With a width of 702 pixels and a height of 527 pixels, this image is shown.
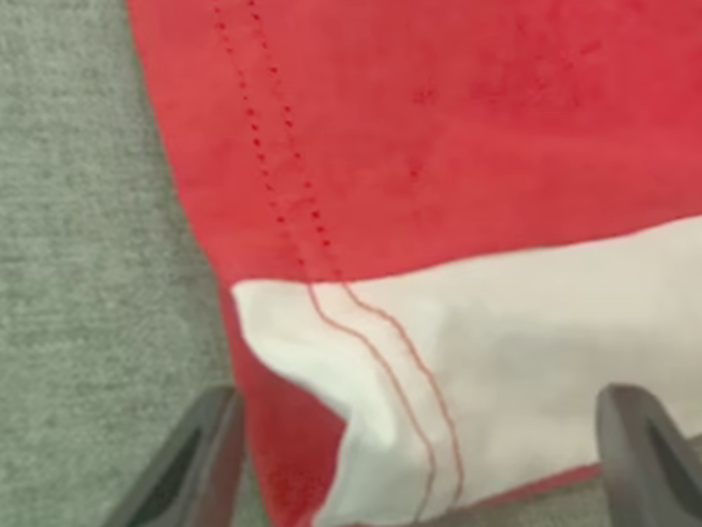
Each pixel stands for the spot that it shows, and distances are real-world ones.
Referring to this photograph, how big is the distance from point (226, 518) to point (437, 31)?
0.282ft

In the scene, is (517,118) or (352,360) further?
(517,118)

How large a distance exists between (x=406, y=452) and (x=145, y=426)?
32 millimetres

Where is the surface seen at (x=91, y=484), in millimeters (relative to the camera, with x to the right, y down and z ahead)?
(-30, 26, 100)

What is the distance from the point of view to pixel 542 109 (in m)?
0.147

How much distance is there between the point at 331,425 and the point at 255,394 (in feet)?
0.034

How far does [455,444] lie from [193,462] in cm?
3.5

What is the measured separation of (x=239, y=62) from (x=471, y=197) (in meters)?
0.038

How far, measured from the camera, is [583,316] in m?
0.123

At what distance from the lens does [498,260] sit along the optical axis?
12.5 centimetres

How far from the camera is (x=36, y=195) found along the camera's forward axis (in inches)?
4.63

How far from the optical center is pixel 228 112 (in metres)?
0.124

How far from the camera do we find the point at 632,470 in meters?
0.087

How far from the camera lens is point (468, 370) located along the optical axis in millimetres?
114

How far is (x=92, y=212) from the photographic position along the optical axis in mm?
118

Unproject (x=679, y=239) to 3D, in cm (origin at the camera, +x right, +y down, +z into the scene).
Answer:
(5.3, -0.4, 13.7)

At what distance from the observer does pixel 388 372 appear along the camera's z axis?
0.108m

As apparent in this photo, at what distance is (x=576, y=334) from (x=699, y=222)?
0.035m

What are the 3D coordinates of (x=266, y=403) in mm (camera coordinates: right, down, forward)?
(-11, 18, 111)

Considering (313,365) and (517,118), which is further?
(517,118)
